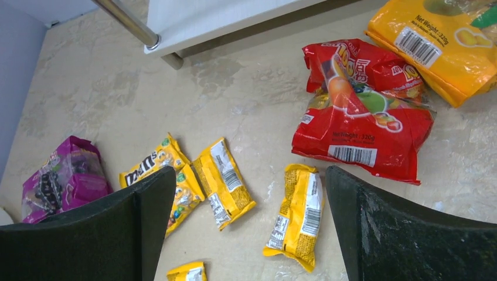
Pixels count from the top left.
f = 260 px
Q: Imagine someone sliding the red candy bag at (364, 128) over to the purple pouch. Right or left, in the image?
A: Left.
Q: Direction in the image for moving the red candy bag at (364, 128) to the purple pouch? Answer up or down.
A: Down.
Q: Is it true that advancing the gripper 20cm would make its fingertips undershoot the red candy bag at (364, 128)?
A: No.
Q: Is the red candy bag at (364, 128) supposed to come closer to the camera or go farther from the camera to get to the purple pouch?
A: Farther.
